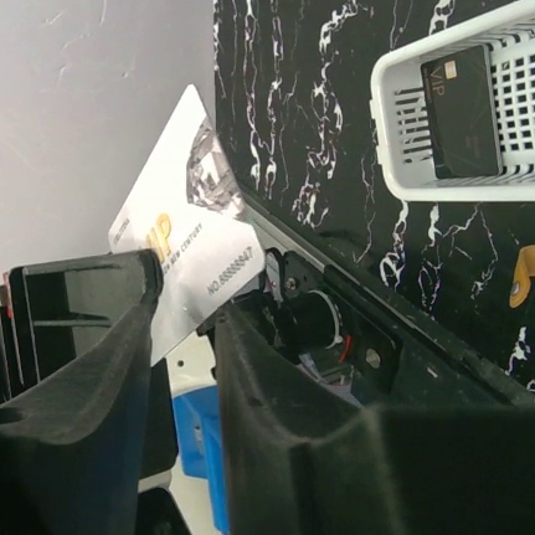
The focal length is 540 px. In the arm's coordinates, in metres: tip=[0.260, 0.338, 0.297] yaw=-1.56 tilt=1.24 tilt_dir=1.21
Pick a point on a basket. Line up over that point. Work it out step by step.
Basket: pixel (510, 29)
Where the gripper would land: (197, 307)
Error right in the image ≈ -0.132 m (measured parallel to the ground, though from here the point appears right of the landing spot)
Error up in the image ≈ 0.042 m
Image right, in the arm's axes = (cos(yaw), sin(yaw)) = (cos(-1.56), sin(-1.56)) = (0.011, -1.000)
Image up, in the arm's axes = (-sin(yaw), cos(yaw)) = (1.000, 0.011)
Move = error right × image right + error up × image up = -0.132 × (0.011, -1.000) + 0.042 × (1.000, 0.011) = (0.041, 0.132) m
New position = tip + move = (0.260, 0.338) + (0.041, 0.132) = (0.301, 0.470) m
Length of the move = √(0.041² + 0.132²) = 0.138 m
Already lined up (within 0.02 m)? 0.138 ≥ 0.02, so no
